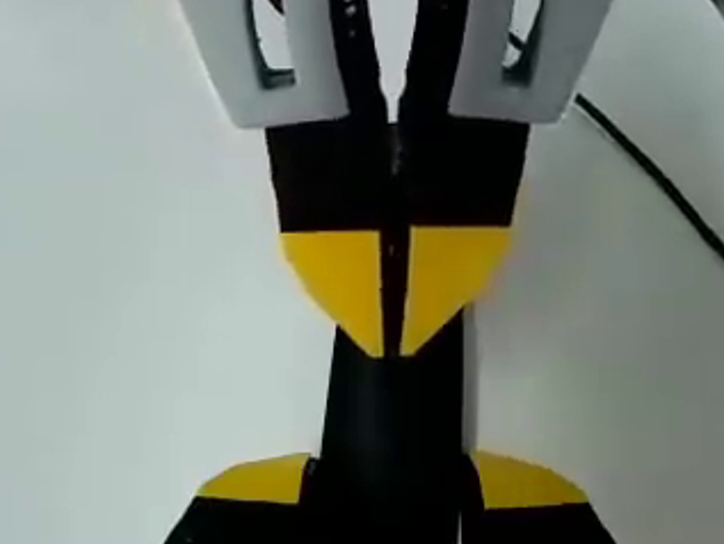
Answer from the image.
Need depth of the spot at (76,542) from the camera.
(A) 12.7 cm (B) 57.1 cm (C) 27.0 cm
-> A
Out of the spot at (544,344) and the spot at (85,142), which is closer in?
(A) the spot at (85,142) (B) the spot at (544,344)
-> B
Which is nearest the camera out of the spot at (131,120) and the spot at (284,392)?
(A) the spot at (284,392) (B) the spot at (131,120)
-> A
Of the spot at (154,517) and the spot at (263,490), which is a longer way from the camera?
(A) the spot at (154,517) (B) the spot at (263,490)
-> A
